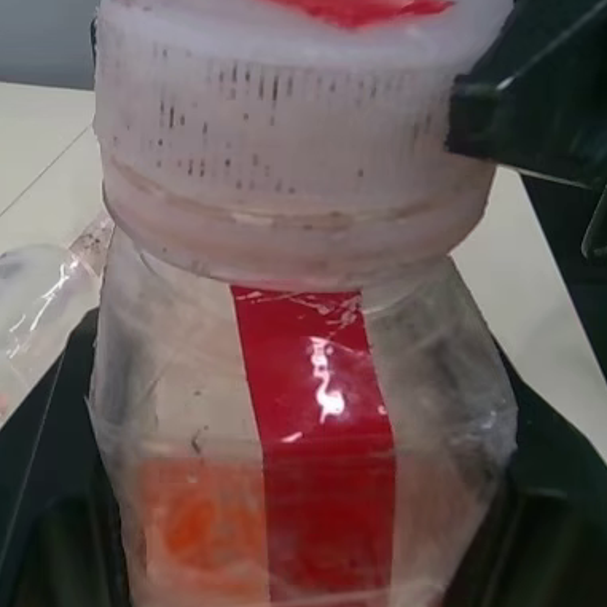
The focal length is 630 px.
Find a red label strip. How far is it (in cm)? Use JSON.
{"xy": [325, 564], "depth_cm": 6.1}
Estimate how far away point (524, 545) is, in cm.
6.0
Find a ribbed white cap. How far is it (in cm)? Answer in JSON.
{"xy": [271, 137], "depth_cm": 5.4}
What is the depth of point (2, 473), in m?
0.061
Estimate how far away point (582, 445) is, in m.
0.063
